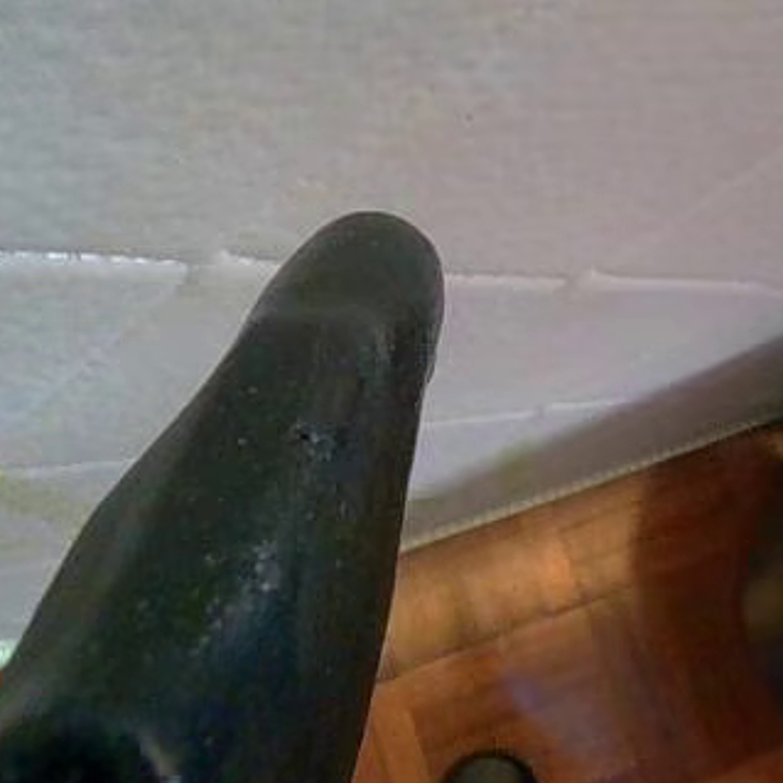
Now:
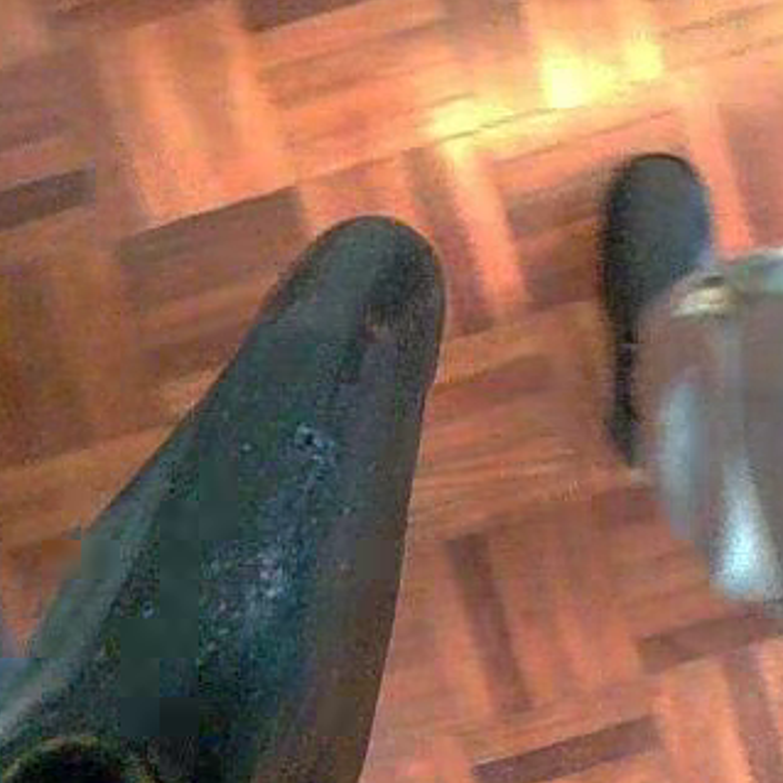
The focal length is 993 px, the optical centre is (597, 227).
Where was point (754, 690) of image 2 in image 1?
out of view
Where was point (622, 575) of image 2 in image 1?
out of view
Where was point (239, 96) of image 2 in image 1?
out of view
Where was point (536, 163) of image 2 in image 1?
out of view
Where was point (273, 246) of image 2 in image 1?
out of view
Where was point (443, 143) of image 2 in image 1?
out of view
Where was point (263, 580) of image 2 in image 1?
on the gripper
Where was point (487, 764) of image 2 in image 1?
out of view
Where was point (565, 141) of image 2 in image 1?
out of view
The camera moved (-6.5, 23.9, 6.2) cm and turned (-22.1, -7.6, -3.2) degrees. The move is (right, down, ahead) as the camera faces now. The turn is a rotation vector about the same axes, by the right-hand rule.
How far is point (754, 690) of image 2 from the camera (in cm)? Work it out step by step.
Same point in image 1: out of view, so can't triangulate
Depth by eye ≈ 63.7 cm
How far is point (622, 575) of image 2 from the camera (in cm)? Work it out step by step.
Same point in image 1: out of view, so can't triangulate
Depth by eye ≈ 64.4 cm
